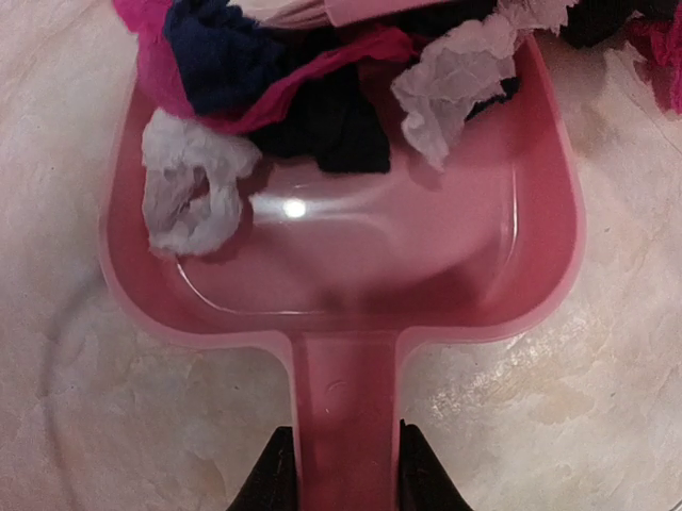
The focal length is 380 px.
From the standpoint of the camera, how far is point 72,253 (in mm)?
121

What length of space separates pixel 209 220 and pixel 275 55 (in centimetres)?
5.0

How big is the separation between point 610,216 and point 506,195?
4.7cm

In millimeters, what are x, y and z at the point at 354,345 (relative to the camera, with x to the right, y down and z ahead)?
(3, 20, 82)

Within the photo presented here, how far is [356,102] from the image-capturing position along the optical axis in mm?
102

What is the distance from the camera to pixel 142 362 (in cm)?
11.8

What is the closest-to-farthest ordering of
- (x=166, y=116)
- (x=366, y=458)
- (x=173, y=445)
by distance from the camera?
(x=366, y=458)
(x=166, y=116)
(x=173, y=445)

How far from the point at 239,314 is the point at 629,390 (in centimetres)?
15.2

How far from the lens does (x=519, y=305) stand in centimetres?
9.5

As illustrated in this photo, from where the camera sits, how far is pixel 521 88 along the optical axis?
0.112 m

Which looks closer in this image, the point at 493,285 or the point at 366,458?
the point at 366,458

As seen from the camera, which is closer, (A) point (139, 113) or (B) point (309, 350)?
(B) point (309, 350)

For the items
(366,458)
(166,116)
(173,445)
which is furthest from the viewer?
(173,445)

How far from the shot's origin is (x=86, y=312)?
0.391 feet

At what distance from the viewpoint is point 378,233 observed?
0.383 ft

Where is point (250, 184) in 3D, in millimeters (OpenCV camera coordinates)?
(-29, -23, 117)

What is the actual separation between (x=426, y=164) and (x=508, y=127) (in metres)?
0.034

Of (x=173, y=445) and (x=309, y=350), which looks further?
(x=173, y=445)

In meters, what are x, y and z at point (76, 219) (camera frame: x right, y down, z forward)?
(-0.104, -0.014, 0.121)

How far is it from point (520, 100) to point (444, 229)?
5.5 cm

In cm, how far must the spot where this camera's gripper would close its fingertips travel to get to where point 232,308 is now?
5.3

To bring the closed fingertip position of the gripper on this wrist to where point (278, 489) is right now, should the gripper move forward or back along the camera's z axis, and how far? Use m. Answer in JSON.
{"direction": "back", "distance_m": 0.032}

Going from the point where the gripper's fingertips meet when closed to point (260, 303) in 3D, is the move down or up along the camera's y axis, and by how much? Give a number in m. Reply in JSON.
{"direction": "up", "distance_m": 0.036}

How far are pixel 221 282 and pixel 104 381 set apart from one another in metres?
0.065

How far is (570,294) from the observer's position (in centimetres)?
11.7

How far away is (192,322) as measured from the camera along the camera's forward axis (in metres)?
0.101

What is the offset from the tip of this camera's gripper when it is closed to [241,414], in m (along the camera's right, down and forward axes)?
(-0.035, 0.003, 0.022)
